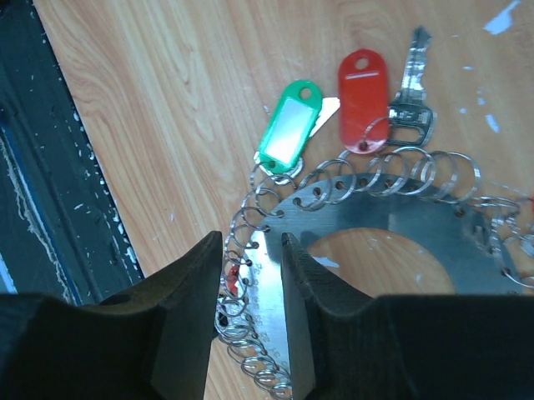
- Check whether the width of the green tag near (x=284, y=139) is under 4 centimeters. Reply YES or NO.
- YES.
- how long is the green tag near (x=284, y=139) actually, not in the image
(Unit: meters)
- 0.049 meters.
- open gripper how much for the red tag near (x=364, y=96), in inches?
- 0.8 inches.
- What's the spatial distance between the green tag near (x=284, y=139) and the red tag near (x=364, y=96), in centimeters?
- 4.3 centimeters.
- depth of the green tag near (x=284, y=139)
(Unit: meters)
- 0.166 meters.
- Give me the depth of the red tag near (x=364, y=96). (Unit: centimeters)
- 15.1 centimeters.
